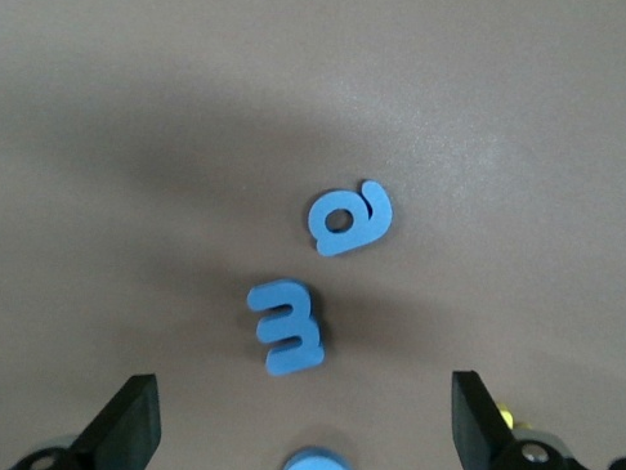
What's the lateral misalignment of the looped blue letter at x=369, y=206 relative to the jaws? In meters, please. Right 0.023 meters.
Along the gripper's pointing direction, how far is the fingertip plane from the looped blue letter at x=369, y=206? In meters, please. Approximately 0.041 meters.
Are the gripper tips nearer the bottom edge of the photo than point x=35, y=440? No.
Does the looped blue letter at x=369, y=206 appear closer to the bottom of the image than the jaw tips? No.
